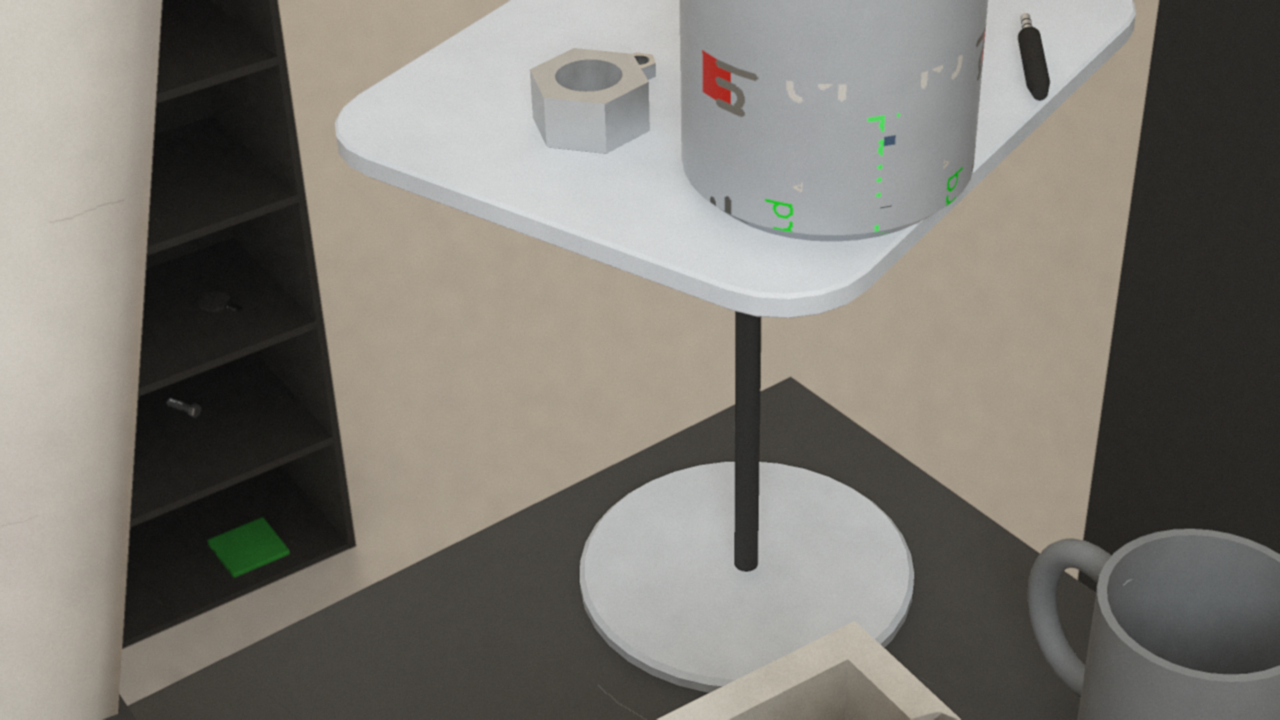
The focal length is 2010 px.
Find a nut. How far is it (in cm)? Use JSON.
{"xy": [590, 100], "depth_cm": 58.8}
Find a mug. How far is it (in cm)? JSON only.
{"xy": [1173, 617], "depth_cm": 67.5}
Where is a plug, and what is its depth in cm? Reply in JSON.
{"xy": [1033, 59], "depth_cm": 62.2}
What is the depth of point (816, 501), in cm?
80.0
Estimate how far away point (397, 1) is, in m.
3.06
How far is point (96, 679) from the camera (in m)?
0.54
